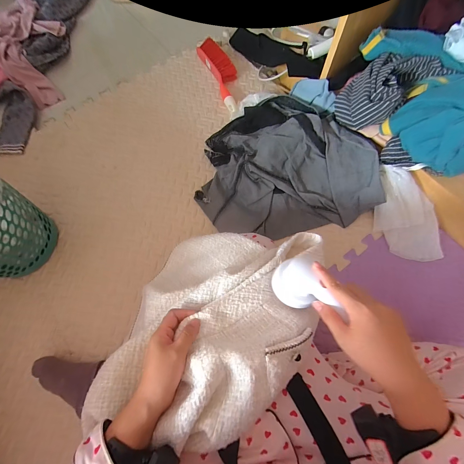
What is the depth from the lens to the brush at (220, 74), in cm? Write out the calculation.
Edge pixels: (199, 44), (236, 110)
True span across the view: about 24.6 cm
Span in the image = sqrt((236 - 199)^2 + (110 - 44)^2) = 76 px
Focal length: about 250 px
Depth = focal length * true span / span in the image = 250 * 24.6 / 76 = 80.9 cm
